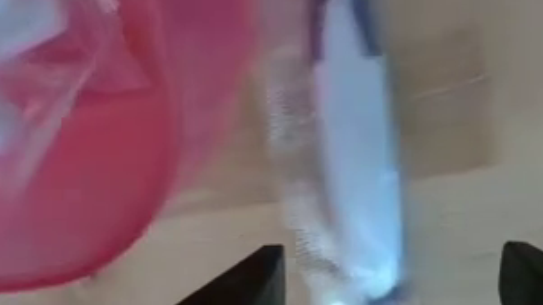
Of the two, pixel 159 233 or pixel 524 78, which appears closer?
pixel 524 78

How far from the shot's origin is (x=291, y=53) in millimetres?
119

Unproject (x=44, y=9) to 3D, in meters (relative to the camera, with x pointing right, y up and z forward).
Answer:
(-0.043, 0.027, 0.121)

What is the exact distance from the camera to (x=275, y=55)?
119 mm

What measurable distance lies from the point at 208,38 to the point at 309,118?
25mm

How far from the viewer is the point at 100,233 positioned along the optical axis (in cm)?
13.6

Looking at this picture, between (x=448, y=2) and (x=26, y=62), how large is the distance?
0.084 metres

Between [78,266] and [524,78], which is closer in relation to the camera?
[524,78]

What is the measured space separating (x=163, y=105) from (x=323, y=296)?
5.4 centimetres

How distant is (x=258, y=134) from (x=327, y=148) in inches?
0.63

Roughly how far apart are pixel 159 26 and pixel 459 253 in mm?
78

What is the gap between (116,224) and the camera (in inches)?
5.30

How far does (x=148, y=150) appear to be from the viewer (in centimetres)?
12.9

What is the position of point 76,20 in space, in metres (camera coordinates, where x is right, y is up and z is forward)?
(-0.037, 0.026, 0.121)

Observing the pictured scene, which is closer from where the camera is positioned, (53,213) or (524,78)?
(524,78)

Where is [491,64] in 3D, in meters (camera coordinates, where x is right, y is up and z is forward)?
(0.043, 0.017, 0.112)

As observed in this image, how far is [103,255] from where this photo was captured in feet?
0.451

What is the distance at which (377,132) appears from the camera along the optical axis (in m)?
0.113

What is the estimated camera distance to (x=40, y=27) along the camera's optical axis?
0.121m

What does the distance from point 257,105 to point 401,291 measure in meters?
0.051

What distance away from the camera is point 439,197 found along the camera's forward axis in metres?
0.120
